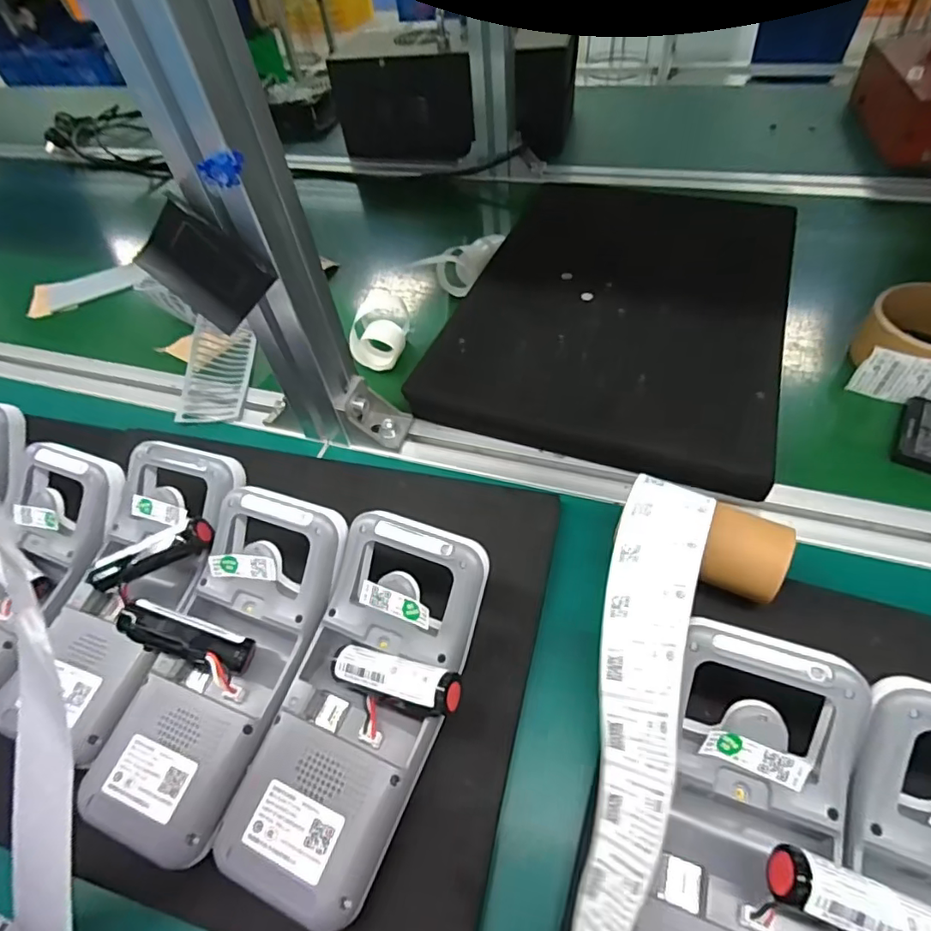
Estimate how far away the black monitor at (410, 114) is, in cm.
69.3
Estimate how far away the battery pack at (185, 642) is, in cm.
27.2
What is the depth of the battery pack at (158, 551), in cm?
29.6
